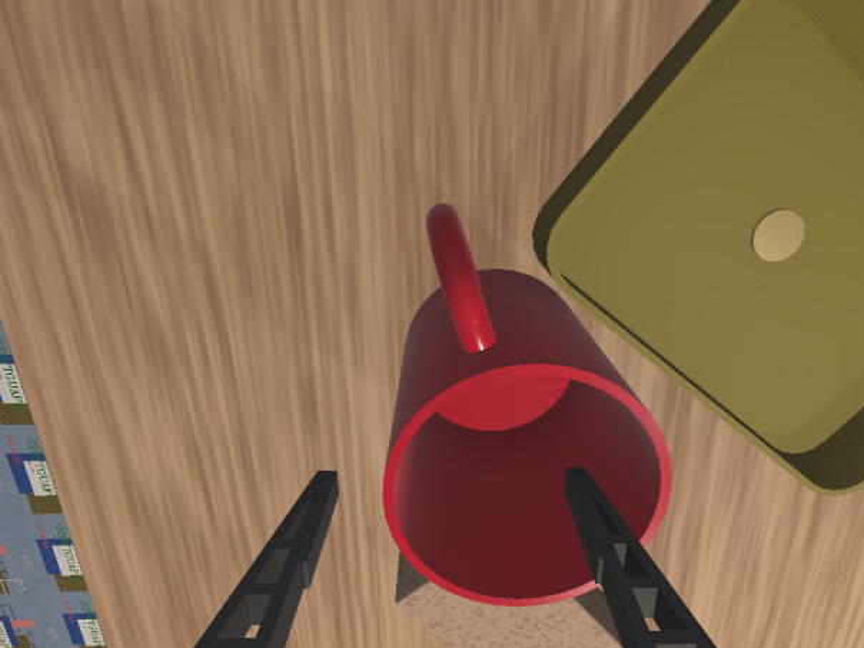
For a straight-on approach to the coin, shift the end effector 134mm to the right and 54mm up.
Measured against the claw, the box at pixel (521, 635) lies right.
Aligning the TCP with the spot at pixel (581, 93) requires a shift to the right.
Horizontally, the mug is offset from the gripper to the right.
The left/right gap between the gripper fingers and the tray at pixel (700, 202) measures 101mm to the right.
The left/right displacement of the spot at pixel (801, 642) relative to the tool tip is 203mm to the right.
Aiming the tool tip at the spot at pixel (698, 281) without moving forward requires 106mm to the right and 34mm up.
